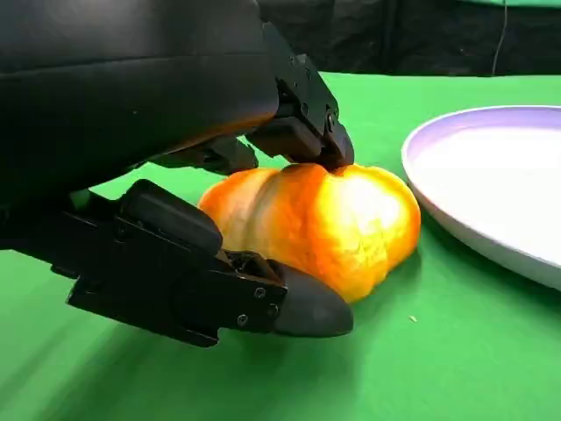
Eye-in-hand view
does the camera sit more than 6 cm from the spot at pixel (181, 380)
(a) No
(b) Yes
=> b
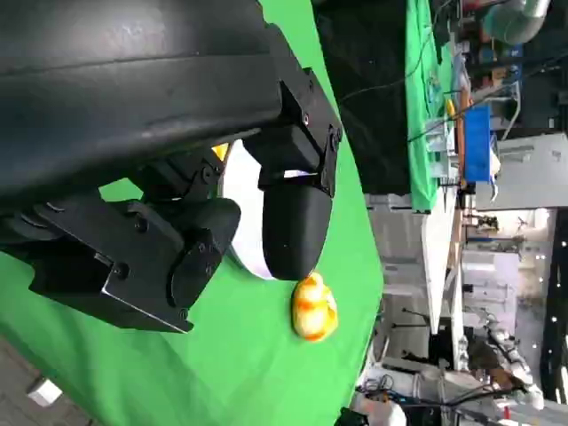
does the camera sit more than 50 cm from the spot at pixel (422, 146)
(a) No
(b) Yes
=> b
